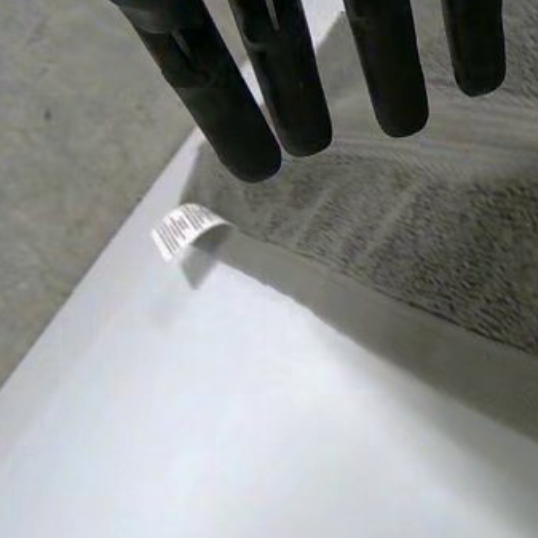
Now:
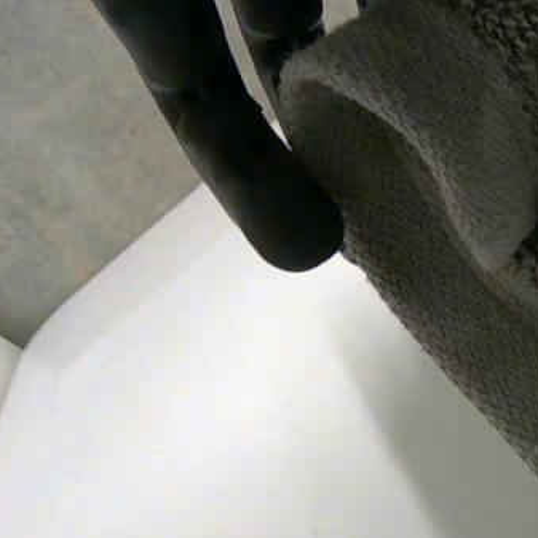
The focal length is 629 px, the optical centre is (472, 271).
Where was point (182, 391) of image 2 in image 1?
[70, 500]
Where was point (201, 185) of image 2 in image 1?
[56, 316]
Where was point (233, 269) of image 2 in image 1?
[97, 380]
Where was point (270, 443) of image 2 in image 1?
[150, 508]
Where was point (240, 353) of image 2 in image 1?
[115, 449]
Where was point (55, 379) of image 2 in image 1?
out of view
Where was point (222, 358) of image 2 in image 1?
[100, 458]
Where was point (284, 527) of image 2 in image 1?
out of view
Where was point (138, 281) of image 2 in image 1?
[11, 424]
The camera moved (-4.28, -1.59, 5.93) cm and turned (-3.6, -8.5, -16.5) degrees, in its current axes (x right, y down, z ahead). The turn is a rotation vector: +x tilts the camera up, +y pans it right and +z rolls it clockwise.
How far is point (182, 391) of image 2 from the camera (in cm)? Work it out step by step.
In image 1: (70, 500)
Lens distortion: small
With the camera's turn undone = (70, 500) rotated by (3.6, 8.5, 16.5) degrees = (157, 342)
Parallax in y = 342 - 391 = -49 px
Pixels from centre = 342 - 271 = 71 px
Depth = (focal length * move down - pixels from centre * move ahead) / parallax = (629 * (-1.59) - 71 * 5.93) / (-49) = (-1000.11 - 421.03) / (-49) = -1421.14 / (-49) = 29.0 cm
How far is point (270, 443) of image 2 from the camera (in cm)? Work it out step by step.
In image 1: (150, 508)
Lens distortion: small
With the camera's turn undone = (150, 508) rotated by (3.6, 8.5, 16.5) degrees = (220, 371)
Parallax in y = 371 - 443 = -72 px
Pixels from centre = 371 - 271 = 100 px
Depth = (focal length * move down - pixels from centre * move ahead) / parallax = (629 * (-1.59) - 100 * 5.93) / (-72) = (-1000.11 - 593) / (-72) = -1593.11 / (-72) = 22.1 cm
